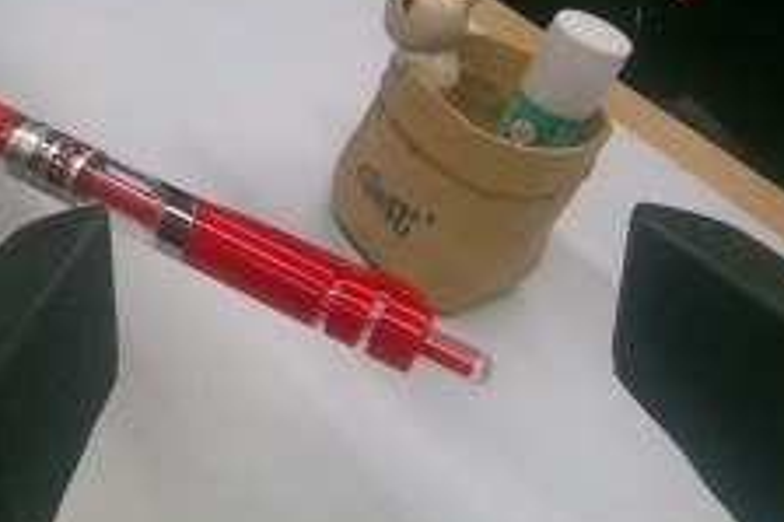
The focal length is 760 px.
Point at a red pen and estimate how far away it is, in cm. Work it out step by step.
Position in the image: (372, 313)
Opposite edges: (186, 264), (215, 204)
Apparent size = sqrt((215 - 186)^2 + (264 - 204)^2) = 67 px
Physical size: about 1.2 cm
Depth = focal length * physical size / apparent size = 760 * 1.2 / 67 = 13.6 cm
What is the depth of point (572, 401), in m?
0.26
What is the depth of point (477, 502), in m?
0.22
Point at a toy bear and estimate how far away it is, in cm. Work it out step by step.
Position in the image: (428, 5)
Opposite edges: (390, 33), (463, 33)
Apparent size = 463 - 390 = 73 px
Physical size: about 2.4 cm
Depth = focal length * physical size / apparent size = 760 * 2.4 / 73 = 25.0 cm
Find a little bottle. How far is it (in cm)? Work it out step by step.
Position in the image: (572, 71)
Opposite edges: (531, 65), (598, 103)
Apparent size = sqrt((598 - 531)^2 + (103 - 65)^2) = 77 px
Physical size: about 2.4 cm
Depth = focal length * physical size / apparent size = 760 * 2.4 / 77 = 23.7 cm
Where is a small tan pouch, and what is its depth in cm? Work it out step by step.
Position in the image: (453, 194)
Opposite edges: (369, 113), (550, 219)
Apparent size = sqrt((550 - 369)^2 + (219 - 113)^2) = 210 px
Physical size: about 7.2 cm
Depth = focal length * physical size / apparent size = 760 * 7.2 / 210 = 26.1 cm
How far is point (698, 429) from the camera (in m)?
0.09
